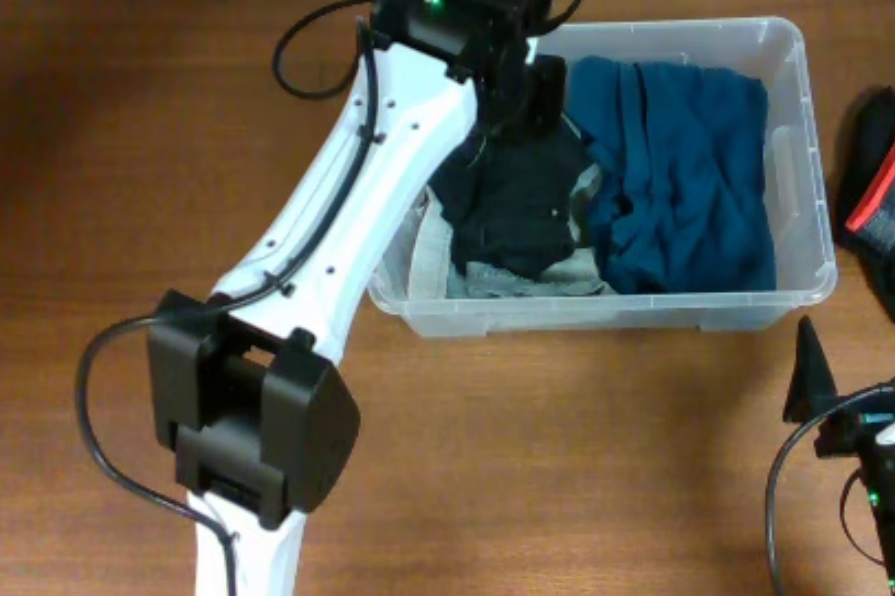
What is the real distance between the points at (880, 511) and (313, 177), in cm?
45.4
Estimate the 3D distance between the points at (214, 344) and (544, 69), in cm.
32.7
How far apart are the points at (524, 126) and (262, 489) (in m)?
0.33
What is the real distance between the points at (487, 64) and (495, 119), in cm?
13.7
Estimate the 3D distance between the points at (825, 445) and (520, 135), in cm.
31.7
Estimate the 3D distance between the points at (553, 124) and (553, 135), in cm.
0.8
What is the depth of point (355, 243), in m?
0.51
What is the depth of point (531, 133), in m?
0.74
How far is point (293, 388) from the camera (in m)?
0.47
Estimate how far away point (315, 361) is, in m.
0.47
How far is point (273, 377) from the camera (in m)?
0.47
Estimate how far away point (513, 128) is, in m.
0.74
